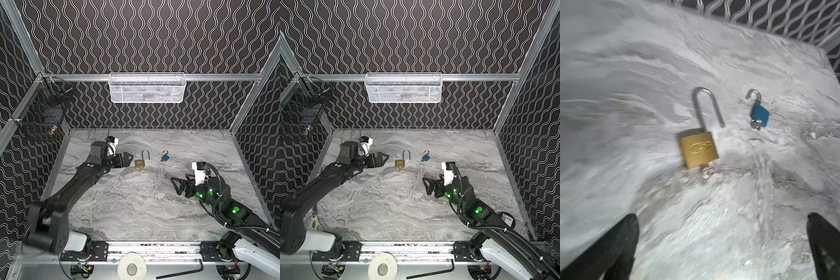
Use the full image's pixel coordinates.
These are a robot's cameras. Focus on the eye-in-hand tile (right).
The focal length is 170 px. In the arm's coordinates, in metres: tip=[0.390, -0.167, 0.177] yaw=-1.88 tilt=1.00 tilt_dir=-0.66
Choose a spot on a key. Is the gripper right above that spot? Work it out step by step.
Key: pixel (707, 170)
Going straight down, the gripper lands at: (662, 220)
Gap right in the image ≈ 0.062 m
Gap up in the image ≈ 0.067 m
Image right, in the arm's axes = (cos(yaw), sin(yaw)) = (cos(-1.88), sin(-1.88)) = (-0.304, -0.953)
Image up, in the arm's axes = (-sin(yaw), cos(yaw)) = (0.953, -0.304)
Move = gap right × image right + gap up × image up = 0.062 × (-0.304, -0.953) + 0.067 × (0.953, -0.304) = (0.045, -0.079) m
Target = tip + move = (0.390, -0.167) + (0.045, -0.079) = (0.435, -0.246) m
Distance to move = √(0.045² + (-0.079)²) = 0.091 m
Lined up (within 0.02 m)? 0.091 ≥ 0.02, so no
